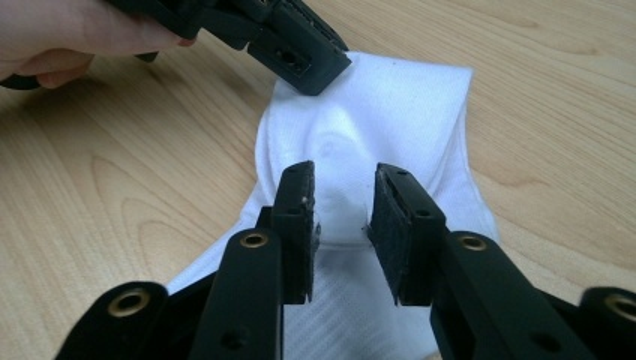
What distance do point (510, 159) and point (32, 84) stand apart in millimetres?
229

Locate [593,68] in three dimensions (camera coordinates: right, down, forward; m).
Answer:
(0.143, -0.058, 0.167)

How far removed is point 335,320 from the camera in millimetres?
97

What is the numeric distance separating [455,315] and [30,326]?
0.466 ft

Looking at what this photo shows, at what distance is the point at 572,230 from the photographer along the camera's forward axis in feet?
0.412

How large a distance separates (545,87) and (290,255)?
0.529ft

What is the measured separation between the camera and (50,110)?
0.166 meters

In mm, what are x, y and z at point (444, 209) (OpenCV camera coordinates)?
(47, 10, 119)

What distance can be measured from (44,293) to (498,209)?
179 mm

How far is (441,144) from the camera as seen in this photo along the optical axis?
0.115 meters

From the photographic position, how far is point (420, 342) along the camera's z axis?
0.094 metres

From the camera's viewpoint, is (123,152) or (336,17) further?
(336,17)

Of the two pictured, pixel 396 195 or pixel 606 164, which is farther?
pixel 606 164

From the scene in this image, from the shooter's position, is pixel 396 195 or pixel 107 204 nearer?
pixel 396 195

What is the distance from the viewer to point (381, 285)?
0.102m

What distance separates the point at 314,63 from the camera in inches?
5.23

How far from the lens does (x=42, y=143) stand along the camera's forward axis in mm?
156
